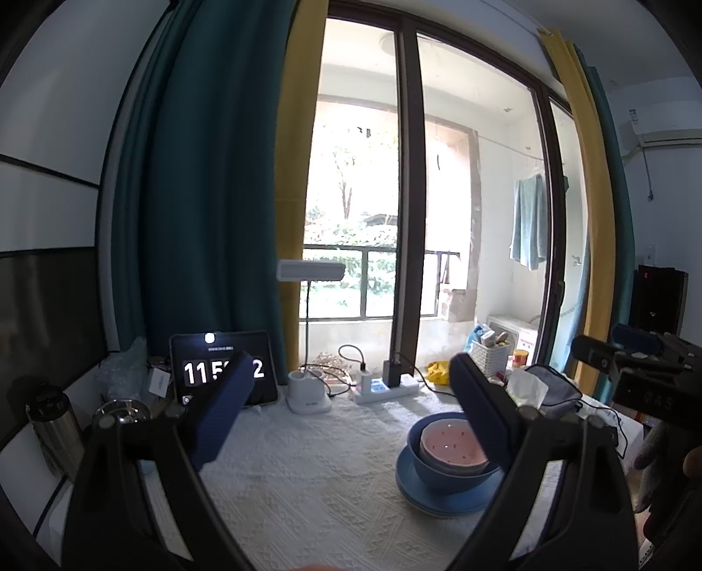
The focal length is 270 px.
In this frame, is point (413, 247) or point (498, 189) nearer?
point (413, 247)

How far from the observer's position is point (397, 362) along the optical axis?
0.676 m

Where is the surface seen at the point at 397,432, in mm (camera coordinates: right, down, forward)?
(105, 319, 511)

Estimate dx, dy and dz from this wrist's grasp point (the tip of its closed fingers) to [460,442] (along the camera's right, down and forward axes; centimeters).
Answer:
(19.0, 23.5, 24.2)

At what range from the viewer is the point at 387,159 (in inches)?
33.61

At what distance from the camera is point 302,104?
533mm

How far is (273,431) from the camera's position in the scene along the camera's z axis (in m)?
0.486

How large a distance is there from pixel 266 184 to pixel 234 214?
0.338ft

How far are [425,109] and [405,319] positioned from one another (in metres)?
0.791

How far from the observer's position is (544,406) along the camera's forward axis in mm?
482

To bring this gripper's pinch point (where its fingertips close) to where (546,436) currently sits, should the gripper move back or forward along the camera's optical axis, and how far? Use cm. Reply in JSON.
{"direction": "back", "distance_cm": 7.3}

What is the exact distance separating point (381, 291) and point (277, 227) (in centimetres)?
50.2

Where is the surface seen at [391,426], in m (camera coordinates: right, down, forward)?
(0.093, 0.316, 0.535)

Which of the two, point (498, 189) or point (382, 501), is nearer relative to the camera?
point (382, 501)

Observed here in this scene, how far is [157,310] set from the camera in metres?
0.545

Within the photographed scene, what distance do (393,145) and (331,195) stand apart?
11.14 inches

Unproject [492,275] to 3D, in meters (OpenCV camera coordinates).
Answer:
(0.787, -0.047, 1.331)

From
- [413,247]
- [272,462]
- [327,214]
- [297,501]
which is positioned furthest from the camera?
[327,214]

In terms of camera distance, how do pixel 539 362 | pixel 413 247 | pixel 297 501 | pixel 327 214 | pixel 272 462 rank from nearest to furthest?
pixel 297 501 < pixel 272 462 < pixel 413 247 < pixel 327 214 < pixel 539 362

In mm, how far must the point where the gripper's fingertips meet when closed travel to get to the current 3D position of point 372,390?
575

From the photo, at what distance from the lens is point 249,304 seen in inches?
23.80

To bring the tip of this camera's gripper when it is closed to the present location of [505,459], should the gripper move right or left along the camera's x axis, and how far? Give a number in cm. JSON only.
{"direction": "right", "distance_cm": 5.2}

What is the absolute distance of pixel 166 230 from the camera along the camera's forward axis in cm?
50.6

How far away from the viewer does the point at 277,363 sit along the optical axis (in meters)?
0.647

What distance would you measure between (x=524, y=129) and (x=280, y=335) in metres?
1.508

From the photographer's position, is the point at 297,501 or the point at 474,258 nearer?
the point at 297,501

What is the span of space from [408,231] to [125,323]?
821 millimetres
